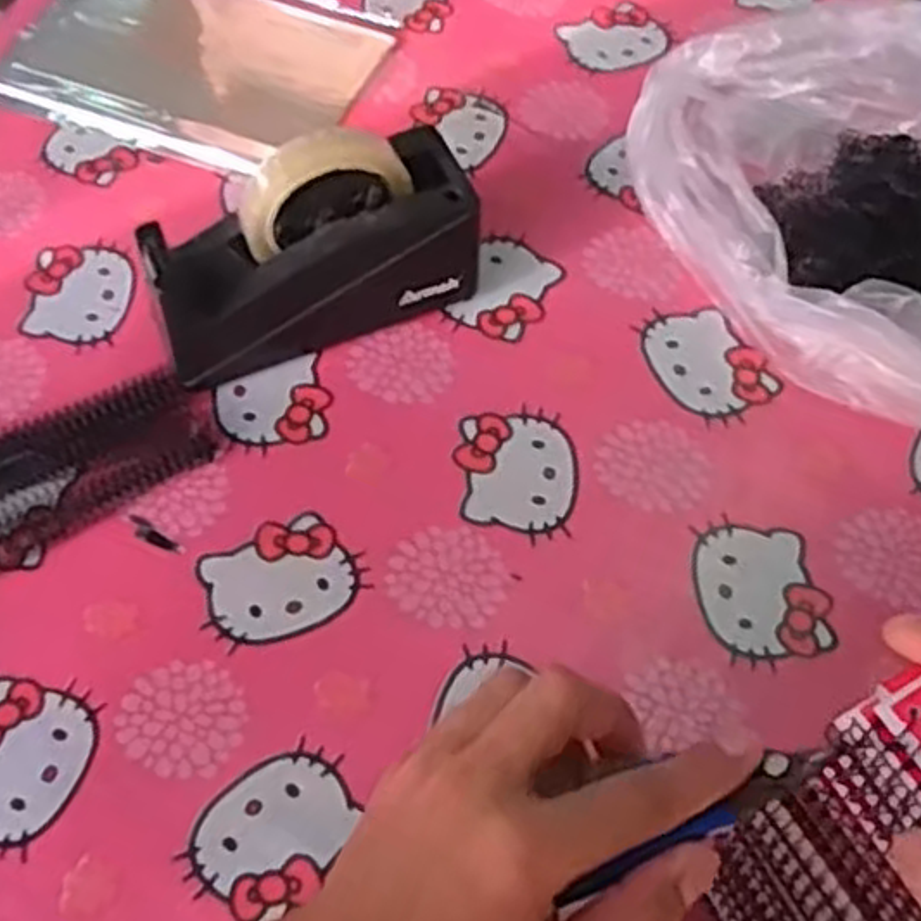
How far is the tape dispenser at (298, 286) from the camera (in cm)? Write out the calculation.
Edge pixels: (160, 311), (478, 199)
True size ~ 20.6 cm
Size in the image = sqrt((478 - 160)**2 + (311 - 199)**2) = 337 px
Focal length ~ 1090 px
Depth = focal length * true size / size in the image = 1090 * 20.6 / 337 = 66.6 cm
